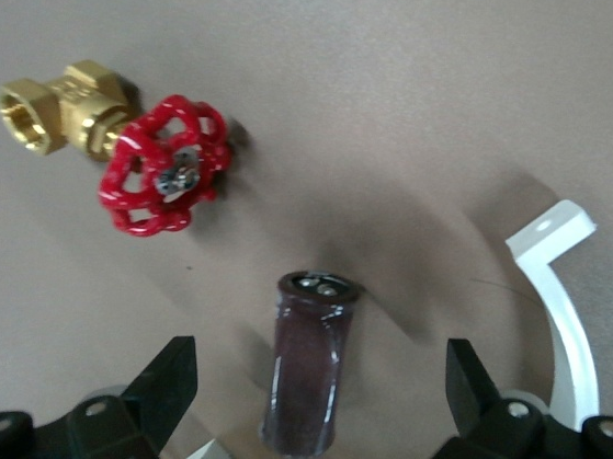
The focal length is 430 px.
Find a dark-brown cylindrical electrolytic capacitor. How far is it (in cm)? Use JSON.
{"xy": [316, 300], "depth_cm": 14.4}
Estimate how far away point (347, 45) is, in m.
0.16
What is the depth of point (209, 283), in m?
0.18
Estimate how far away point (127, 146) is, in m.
0.12
